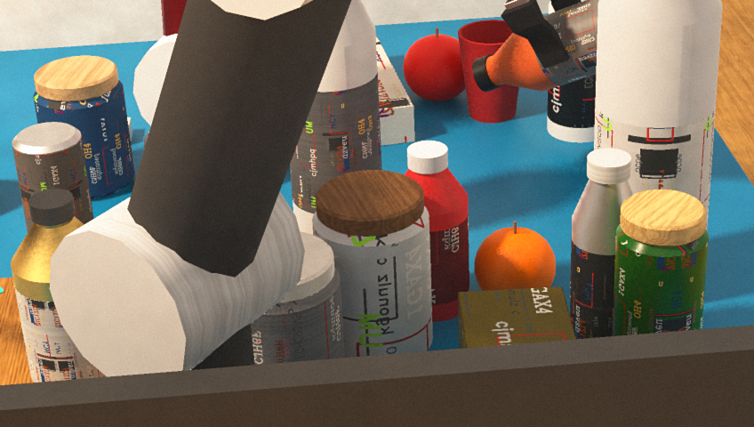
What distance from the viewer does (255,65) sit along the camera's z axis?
0.708m

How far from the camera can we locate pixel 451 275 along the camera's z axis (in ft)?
3.723

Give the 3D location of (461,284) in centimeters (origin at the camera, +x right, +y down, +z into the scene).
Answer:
(6.5, 5.4, 114.7)

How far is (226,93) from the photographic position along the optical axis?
0.721 meters

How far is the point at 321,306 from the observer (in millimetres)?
996

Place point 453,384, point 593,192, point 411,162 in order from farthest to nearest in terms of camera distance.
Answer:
point 411,162, point 593,192, point 453,384

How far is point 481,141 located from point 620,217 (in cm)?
40.5

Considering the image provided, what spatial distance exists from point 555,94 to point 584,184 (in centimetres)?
11.0

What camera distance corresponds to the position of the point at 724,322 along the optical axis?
1132 millimetres

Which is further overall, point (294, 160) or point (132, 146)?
point (132, 146)

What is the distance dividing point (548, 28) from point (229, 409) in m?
0.611

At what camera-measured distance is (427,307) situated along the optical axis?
1.088 metres

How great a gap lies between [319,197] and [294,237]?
8.07 inches

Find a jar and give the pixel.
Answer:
(92, 112)

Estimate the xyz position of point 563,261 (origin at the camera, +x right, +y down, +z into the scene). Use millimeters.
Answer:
(152, 39, 1221)

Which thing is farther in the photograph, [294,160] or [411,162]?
[294,160]

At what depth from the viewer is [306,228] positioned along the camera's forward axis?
1.240 meters

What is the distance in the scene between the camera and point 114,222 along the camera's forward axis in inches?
31.53
